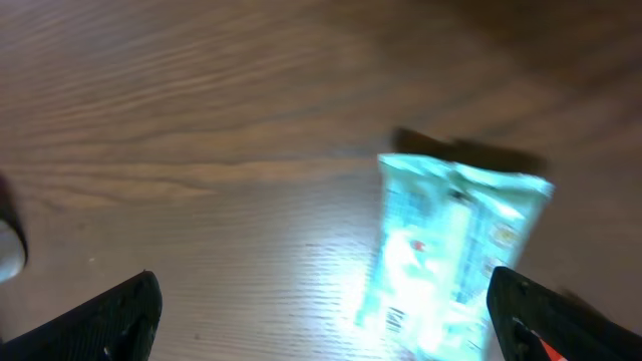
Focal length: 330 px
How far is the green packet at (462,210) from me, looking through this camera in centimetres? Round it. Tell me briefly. That's 17 cm.
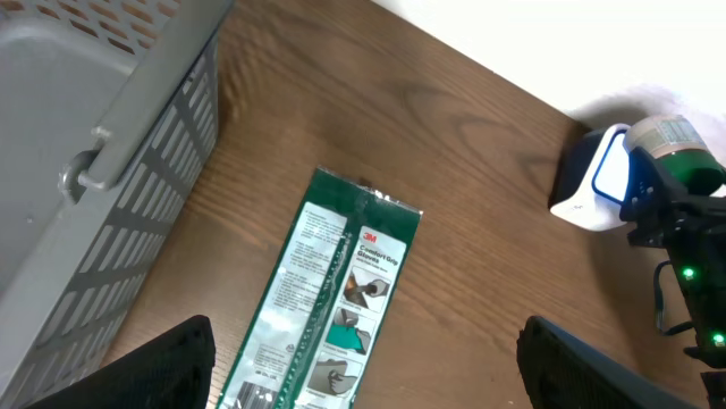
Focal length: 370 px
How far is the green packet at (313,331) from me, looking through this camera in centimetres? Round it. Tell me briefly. That's 40 cm.
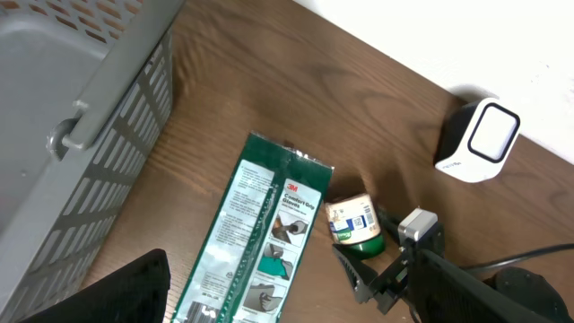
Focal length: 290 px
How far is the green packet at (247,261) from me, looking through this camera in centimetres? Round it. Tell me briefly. That's 39 cm.
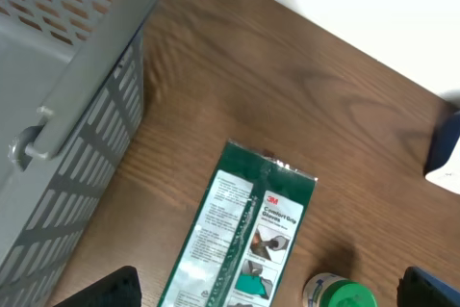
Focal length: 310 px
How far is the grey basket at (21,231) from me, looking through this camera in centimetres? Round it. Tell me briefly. That's 16 cm.
